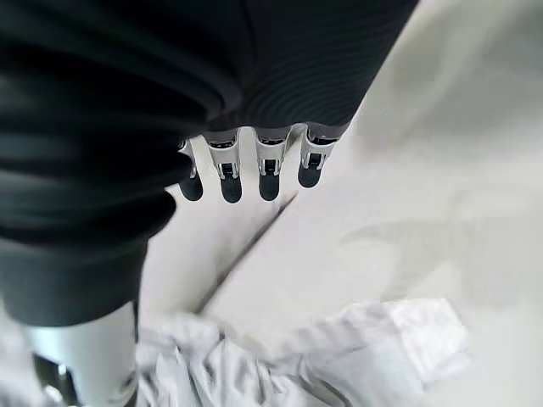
In the real scene, the point at (x=448, y=168) and the point at (x=456, y=134) are separated by 55 mm, point to point.
Behind the point at (x=163, y=114), at a greater camera distance, sits the point at (x=260, y=249), by 347 mm.
In this image, the depth of the point at (x=448, y=168) is roughly 310 mm.
Looking at the point at (x=395, y=36) and the point at (x=456, y=134), the one further back is the point at (x=456, y=134).
The point at (x=451, y=177) sits 301 mm from the camera.
The camera is separated from the point at (x=221, y=330) by 329 mm.
